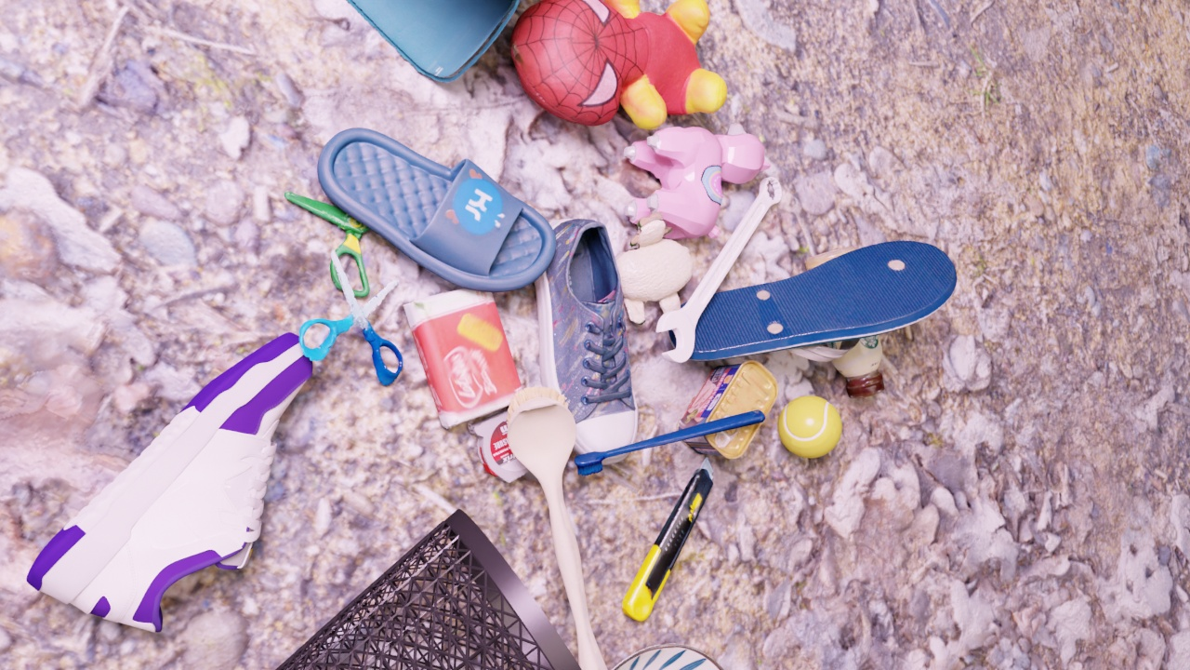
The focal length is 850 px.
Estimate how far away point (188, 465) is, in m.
0.588
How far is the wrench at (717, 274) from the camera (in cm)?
86.1
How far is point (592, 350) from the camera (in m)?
0.742
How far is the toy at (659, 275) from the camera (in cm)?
82.9
